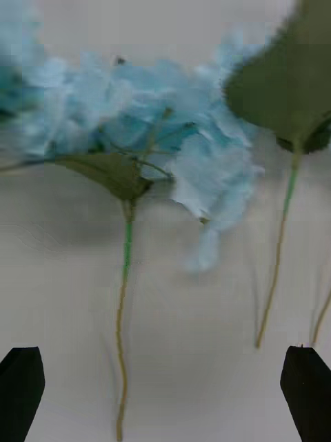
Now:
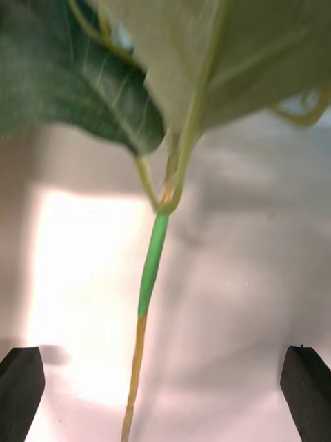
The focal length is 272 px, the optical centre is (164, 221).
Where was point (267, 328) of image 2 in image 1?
[40, 241]
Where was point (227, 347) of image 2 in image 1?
[21, 254]
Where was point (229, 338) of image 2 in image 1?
[22, 249]
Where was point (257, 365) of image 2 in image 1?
[39, 260]
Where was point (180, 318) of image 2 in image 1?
out of view
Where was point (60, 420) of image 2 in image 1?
out of view
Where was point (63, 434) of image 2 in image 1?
out of view
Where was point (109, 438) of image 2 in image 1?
out of view
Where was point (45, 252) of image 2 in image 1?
out of view
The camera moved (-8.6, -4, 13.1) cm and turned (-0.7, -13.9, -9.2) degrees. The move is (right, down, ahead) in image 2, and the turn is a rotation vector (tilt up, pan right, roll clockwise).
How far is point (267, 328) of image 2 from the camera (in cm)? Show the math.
In image 1: (40, 241)
Lens distortion: small
Corrected for the turn = (40, 241) rotated by (0.7, 13.9, 9.2) degrees = (112, 223)
Parallax in x = 112 - 267 = -155 px
Pixels from centre = 112 - 164 = -52 px
Depth = (focal length * move right - pixels from centre * move ahead) / parallax = (272 * (-8.6) - (-52) * 13.1) / (-155) = (-2339.2 - (-681.2)) / (-155) = -1658 / (-155) = 10.7 cm
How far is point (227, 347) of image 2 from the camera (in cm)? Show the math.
In image 1: (21, 254)
Lens distortion: small
Corrected for the turn = (21, 254) rotated by (0.7, 13.9, 9.2) degrees = (94, 232)
Parallax in x = 94 - 227 = -133 px
Pixels from centre = 94 - 164 = -70 px
Depth = (focal length * move right - pixels from centre * move ahead) / parallax = (272 * (-8.6) - (-70) * 13.1) / (-133) = (-2339.2 - (-917)) / (-133) = -1422.2 / (-133) = 10.7 cm
